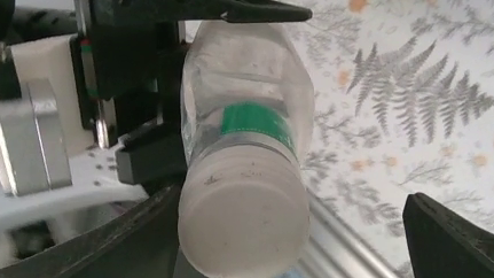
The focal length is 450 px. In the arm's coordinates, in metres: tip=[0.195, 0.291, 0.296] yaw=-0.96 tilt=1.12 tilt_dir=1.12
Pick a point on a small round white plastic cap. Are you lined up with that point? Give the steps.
Small round white plastic cap: at (243, 208)
Where the gripper would land if it went straight down: (292, 198)
Gap right in the image ≈ 0.007 m (measured in the arm's xy plane; from this camera angle, the point appears left of the landing spot)
Gap up in the image ≈ -0.001 m
Image right, in the arm's axes = (cos(yaw), sin(yaw)) = (cos(-0.96), sin(-0.96)) = (0.574, -0.819)
Image up, in the arm's axes = (-sin(yaw), cos(yaw)) = (0.819, 0.574)
Move = gap right × image right + gap up × image up = 0.007 × (0.574, -0.819) + (-0.001) × (0.819, 0.574) = (0.003, -0.006) m
New position = tip + move = (0.195, 0.291) + (0.003, -0.006) = (0.198, 0.285) m
Distance to move = √(0.003² + (-0.006)²) = 0.007 m
Lined up (within 0.02 m)? 0.007 < 0.02, so yes
